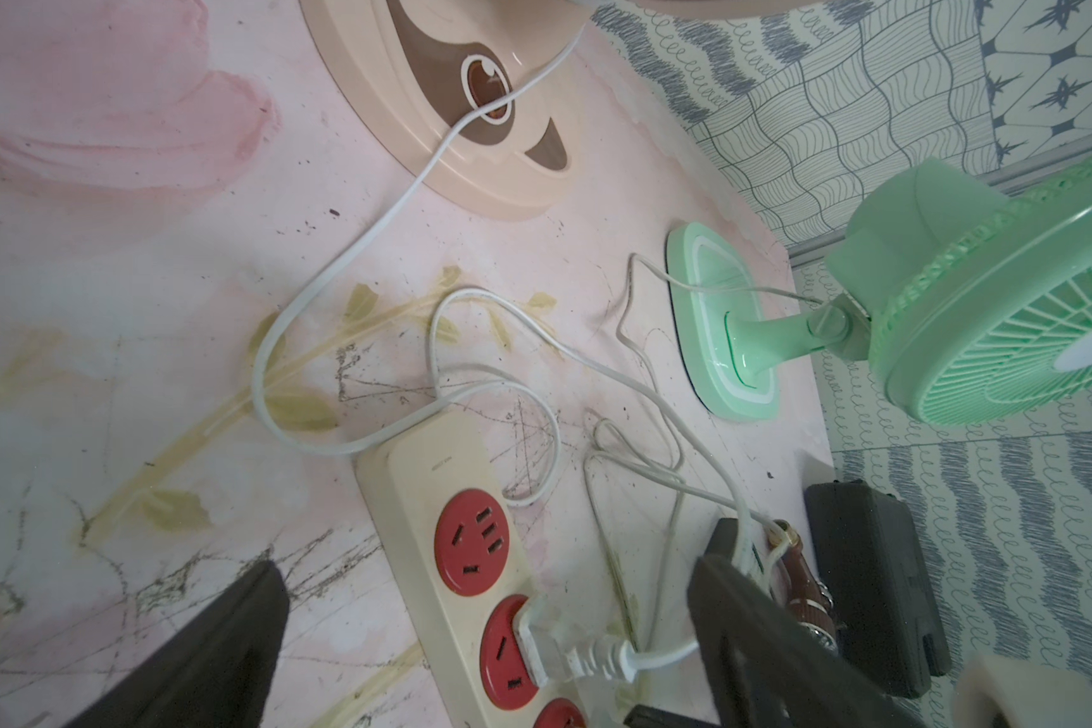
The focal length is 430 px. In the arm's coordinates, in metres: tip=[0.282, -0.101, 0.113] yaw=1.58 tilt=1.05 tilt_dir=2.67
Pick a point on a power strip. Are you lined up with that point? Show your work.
Power strip: pixel (432, 492)
Spot straight below the gripper: (332, 565)
Error right in the picture ≈ 0.025 m
Error up in the picture ≈ 0.025 m
Picture right, in the arm's axes = (cos(yaw), sin(yaw)) = (cos(1.58), sin(1.58)) = (-0.009, 1.000)
Picture up, in the arm's axes = (-sin(yaw), cos(yaw)) = (-1.000, -0.009)
Move = error right · picture right + error up · picture up = 0.025 · (-0.009, 1.000) + 0.025 · (-1.000, -0.009) = (-0.025, 0.025) m
New position = tip + move = (0.282, -0.101) + (-0.025, 0.025) = (0.257, -0.076) m
Length of the move = √((-0.025)² + 0.025²) = 0.035 m
Lined up (within 0.02 m)? 0.035 ≥ 0.02, so no
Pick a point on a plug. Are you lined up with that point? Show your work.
Plug: pixel (563, 653)
Spot straight below the gripper: (332, 565)
Error right in the picture ≈ 0.071 m
Error up in the picture ≈ -0.028 m
Picture right, in the arm's axes = (cos(yaw), sin(yaw)) = (cos(1.58), sin(1.58)) = (-0.009, 1.000)
Picture up, in the arm's axes = (-sin(yaw), cos(yaw)) = (-1.000, -0.009)
Move = error right · picture right + error up · picture up = 0.071 · (-0.009, 1.000) + (-0.028) · (-1.000, -0.009) = (0.027, 0.071) m
New position = tip + move = (0.282, -0.101) + (0.027, 0.071) = (0.309, -0.030) m
Length of the move = √(0.027² + 0.071²) = 0.076 m
Lined up (within 0.02 m)? 0.076 ≥ 0.02, so no
